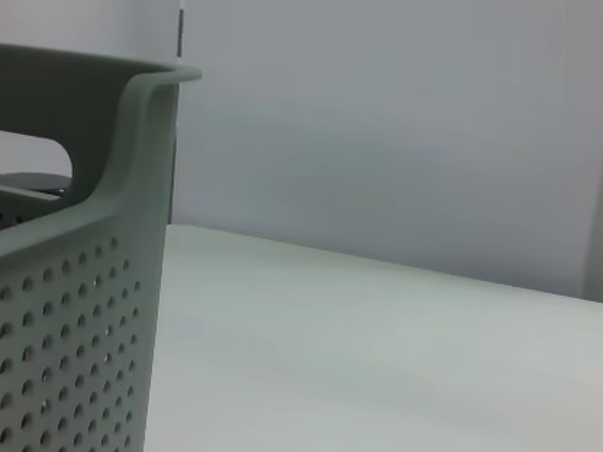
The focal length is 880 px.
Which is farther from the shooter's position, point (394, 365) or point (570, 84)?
point (570, 84)

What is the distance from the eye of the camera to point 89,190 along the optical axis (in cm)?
36.4

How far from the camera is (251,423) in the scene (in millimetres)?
467

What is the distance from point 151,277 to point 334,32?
0.512m

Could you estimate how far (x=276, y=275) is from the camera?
0.727 metres

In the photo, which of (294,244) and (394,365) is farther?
(294,244)

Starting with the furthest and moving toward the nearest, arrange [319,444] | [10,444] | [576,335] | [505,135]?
[505,135] > [576,335] > [319,444] > [10,444]

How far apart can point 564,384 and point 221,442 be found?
239 millimetres

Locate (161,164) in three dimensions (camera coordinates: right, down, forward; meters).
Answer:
(-0.049, -0.022, 0.307)

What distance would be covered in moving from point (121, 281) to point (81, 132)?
0.094 metres

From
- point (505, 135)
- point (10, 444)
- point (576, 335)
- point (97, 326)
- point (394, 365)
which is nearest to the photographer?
point (10, 444)

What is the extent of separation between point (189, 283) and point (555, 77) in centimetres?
34.4

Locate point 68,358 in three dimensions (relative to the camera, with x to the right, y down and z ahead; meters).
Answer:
(-0.071, 0.040, 0.264)

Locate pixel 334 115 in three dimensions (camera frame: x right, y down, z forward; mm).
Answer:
(29, -100, 802)

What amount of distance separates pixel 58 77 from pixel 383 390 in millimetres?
275

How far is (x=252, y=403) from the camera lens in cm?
49.0

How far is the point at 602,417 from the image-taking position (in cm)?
52.6

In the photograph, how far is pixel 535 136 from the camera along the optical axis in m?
0.762

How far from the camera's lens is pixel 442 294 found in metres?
0.724

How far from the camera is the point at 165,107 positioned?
29.7cm

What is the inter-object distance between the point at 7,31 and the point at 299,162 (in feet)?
1.010

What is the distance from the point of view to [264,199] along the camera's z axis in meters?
0.836

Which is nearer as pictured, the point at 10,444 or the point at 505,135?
the point at 10,444
